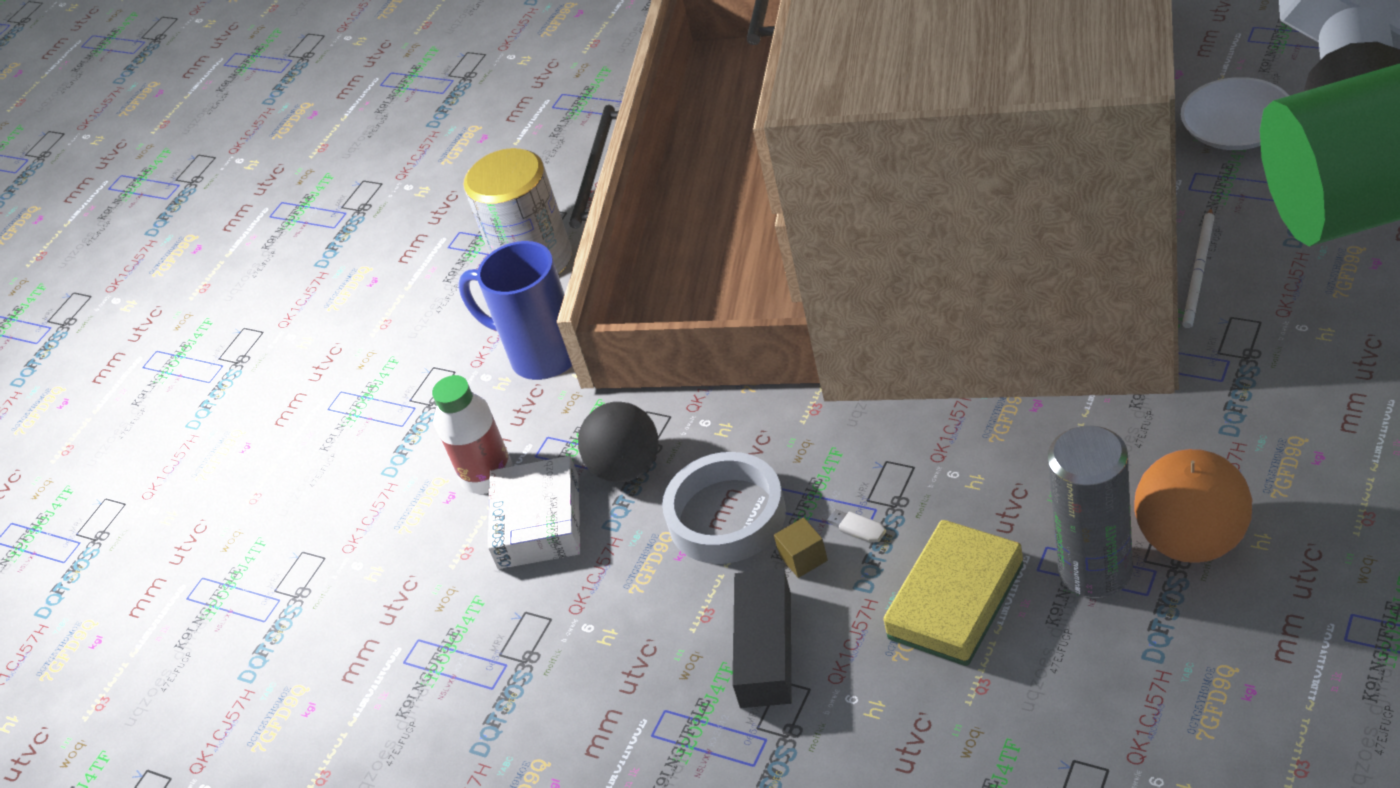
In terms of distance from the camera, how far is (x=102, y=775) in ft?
4.447

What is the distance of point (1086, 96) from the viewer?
122.4 cm

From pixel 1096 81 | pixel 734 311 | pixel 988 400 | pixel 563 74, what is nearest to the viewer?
pixel 1096 81

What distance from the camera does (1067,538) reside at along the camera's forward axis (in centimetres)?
124.6

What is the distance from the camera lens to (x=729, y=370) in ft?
4.869

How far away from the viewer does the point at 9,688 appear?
4.708 ft

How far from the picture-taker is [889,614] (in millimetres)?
1281

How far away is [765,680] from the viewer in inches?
49.53

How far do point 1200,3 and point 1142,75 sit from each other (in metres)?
0.567

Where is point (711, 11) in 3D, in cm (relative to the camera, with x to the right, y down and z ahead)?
(1.2, -38.9, 181.6)

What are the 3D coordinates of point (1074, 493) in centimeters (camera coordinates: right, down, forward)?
(25.2, 6.7, 120.4)

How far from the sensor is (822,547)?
4.411ft

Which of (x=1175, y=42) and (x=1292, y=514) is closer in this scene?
(x=1292, y=514)

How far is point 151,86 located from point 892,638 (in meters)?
1.175

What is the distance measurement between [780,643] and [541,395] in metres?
0.376

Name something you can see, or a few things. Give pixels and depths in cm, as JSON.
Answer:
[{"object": "mug", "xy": [523, 308], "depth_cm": 149.8}, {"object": "USB stick", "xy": [857, 526], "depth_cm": 136.6}]

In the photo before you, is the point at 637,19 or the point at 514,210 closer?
the point at 514,210

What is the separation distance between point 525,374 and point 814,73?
410 millimetres
